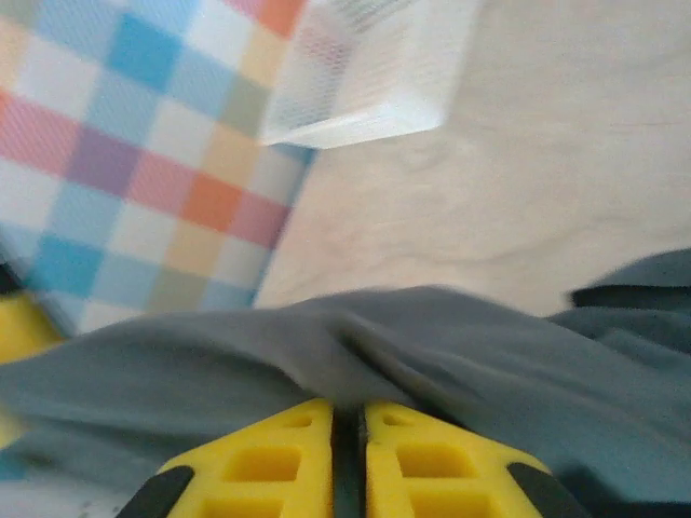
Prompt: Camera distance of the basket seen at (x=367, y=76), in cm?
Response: The camera is 64.9 cm from the basket seen at (x=367, y=76).

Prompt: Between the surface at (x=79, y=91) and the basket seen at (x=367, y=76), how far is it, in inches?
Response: 16.5 in or so.

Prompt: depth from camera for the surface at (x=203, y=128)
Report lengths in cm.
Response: It's about 69.4 cm away.

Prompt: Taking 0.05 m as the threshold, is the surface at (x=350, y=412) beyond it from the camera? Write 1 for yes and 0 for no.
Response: 1

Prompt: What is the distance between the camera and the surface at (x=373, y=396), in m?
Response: Depth: 0.087 m.

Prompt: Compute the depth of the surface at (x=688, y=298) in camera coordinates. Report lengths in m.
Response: About 0.242 m.

